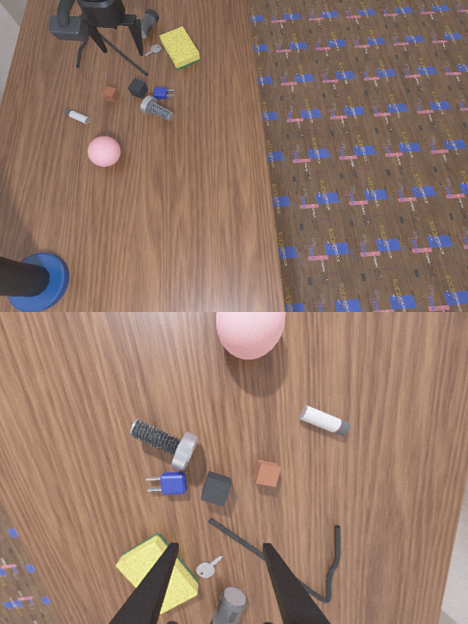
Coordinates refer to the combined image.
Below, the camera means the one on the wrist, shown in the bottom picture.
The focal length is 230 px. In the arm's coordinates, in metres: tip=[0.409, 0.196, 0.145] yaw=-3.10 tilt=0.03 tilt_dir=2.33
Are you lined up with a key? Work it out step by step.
Key: pixel (207, 567)
Spot straight below the gripper: (219, 503)
Error right in the picture ≈ -0.014 m
Error up in the picture ≈ -0.099 m
Picture right, in the arm's axes = (cos(yaw), sin(yaw)) = (cos(-3.10), sin(-3.10)) = (-0.999, -0.042)
Picture up, in the arm's axes = (-sin(yaw), cos(yaw)) = (0.042, -0.999)
Move = error right × picture right + error up × picture up = -0.014 × (-0.999, -0.042) + (-0.099) × (0.042, -0.999) = (0.010, 0.099) m
Target = tip + move = (0.409, 0.196) + (0.010, 0.099) = (0.419, 0.295) m
Length of the move = √(0.010² + 0.099²) = 0.100 m
Lined up (within 0.02 m)? 0.100 ≥ 0.02, so no
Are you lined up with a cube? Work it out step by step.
Cube: pixel (216, 489)
Spot straight below the gripper: (219, 503)
Error right in the picture ≈ -0.002 m
Error up in the picture ≈ 0.016 m
Picture right, in the arm's axes = (cos(yaw), sin(yaw)) = (cos(-3.10), sin(-3.10)) = (-0.999, -0.042)
Picture up, in the arm's axes = (-sin(yaw), cos(yaw)) = (0.042, -0.999)
Move = error right × picture right + error up × picture up = -0.002 × (-0.999, -0.042) + 0.016 × (0.042, -0.999) = (0.003, -0.016) m
Target = tip + move = (0.409, 0.196) + (0.003, -0.016) = (0.412, 0.180) m
Length of the move = √(0.003² + (-0.016)²) = 0.016 m
Lined up (within 0.02 m)? 0.016 < 0.02, so yes
